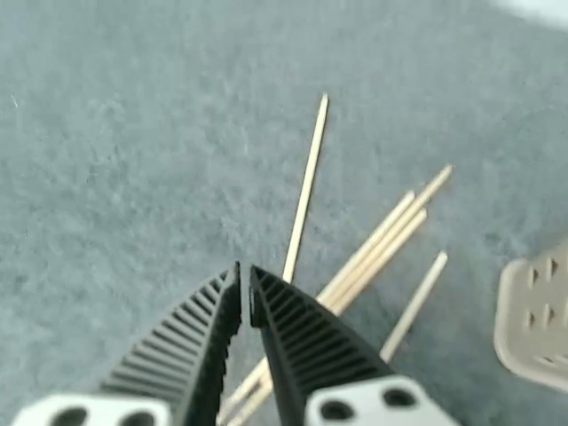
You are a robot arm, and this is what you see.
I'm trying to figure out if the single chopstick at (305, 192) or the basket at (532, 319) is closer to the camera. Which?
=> The basket is in front.
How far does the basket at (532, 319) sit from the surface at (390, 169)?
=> About 0.122 m.
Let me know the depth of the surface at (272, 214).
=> Depth: 0.262 m.
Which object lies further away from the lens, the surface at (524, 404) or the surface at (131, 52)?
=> Farther: the surface at (131, 52)
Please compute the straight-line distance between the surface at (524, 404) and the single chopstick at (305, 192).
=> Estimated: 0.175 m.
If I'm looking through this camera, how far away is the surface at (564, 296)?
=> The surface at (564, 296) sits about 0.190 m away.
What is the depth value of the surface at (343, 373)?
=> Approximately 0.083 m.
